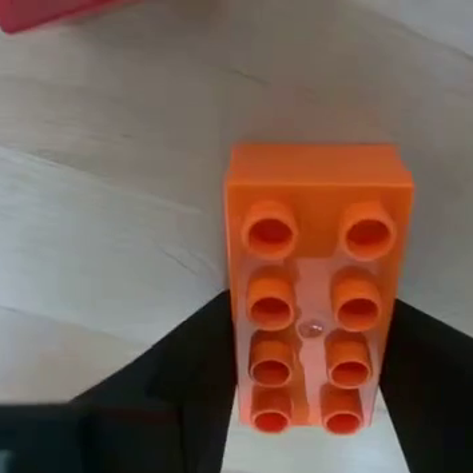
Does the hand have to go higher or lower in its camera image to point at the orange brick at (316, 279)?
up

